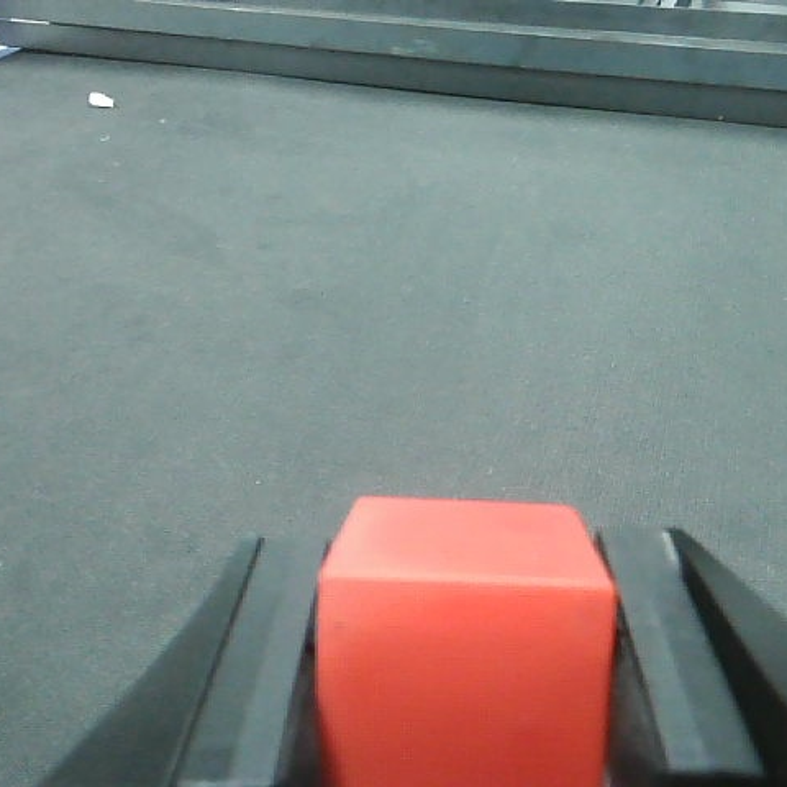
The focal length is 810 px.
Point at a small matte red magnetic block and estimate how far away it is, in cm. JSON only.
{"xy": [469, 610], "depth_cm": 9.2}
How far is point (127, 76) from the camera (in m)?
1.052
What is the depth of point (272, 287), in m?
0.660
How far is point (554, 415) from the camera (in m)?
0.529
